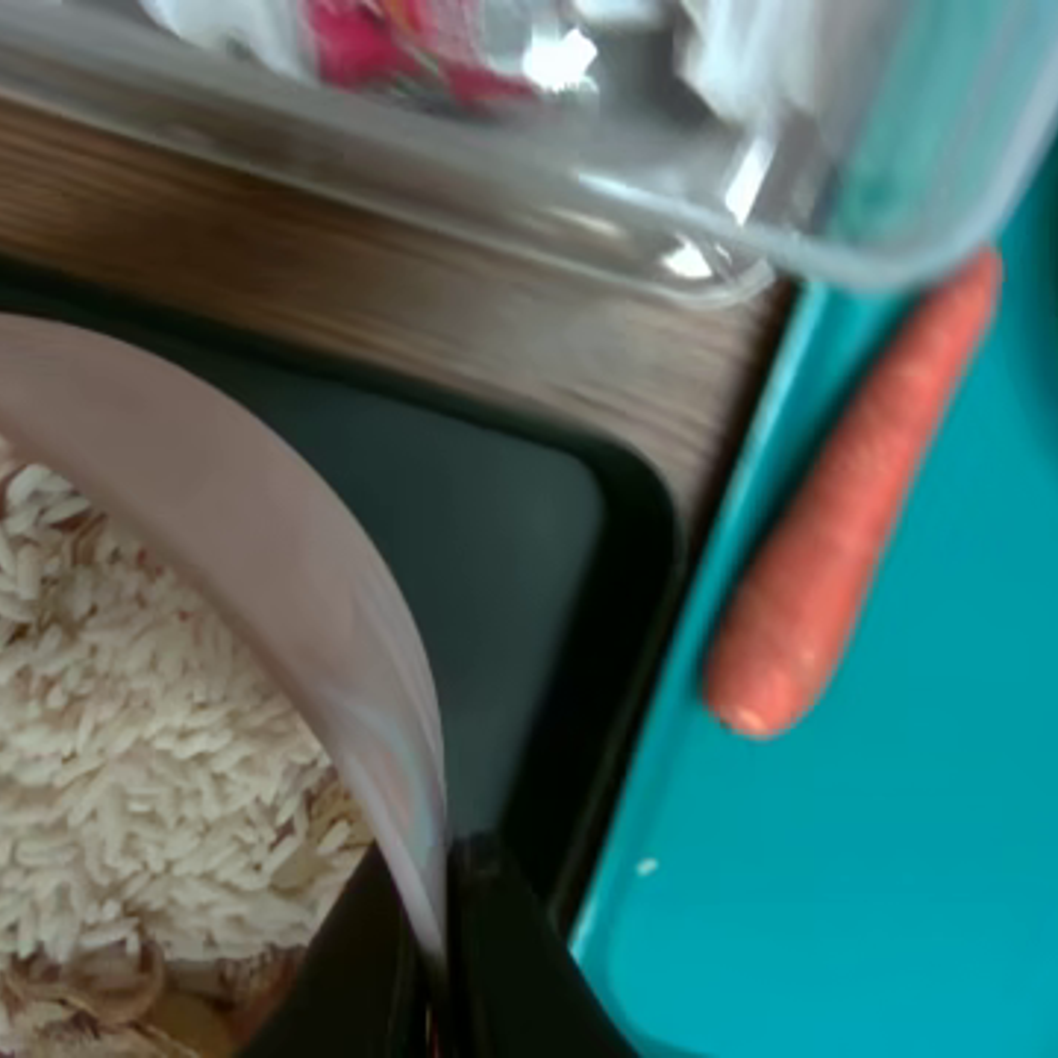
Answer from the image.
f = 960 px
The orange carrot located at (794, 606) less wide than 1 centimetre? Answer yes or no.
no
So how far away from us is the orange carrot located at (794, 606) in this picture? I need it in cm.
around 23.1 centimetres
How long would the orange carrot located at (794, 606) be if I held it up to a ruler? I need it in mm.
around 118 millimetres
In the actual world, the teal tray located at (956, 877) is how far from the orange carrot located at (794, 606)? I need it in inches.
around 4.4 inches
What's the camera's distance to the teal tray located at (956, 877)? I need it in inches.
around 10.8 inches
